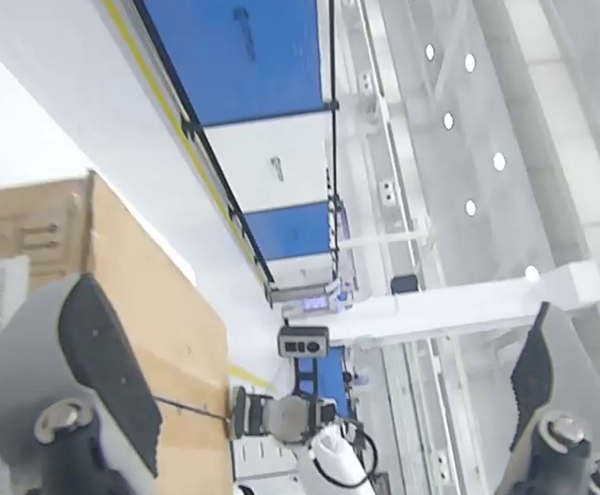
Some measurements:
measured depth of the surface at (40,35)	1.64 m
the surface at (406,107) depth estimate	6.82 m
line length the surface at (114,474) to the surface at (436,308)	5.55 m
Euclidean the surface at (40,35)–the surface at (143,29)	1.16 m
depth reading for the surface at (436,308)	5.30 m
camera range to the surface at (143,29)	2.68 m
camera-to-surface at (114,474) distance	0.07 m
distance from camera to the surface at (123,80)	2.36 m
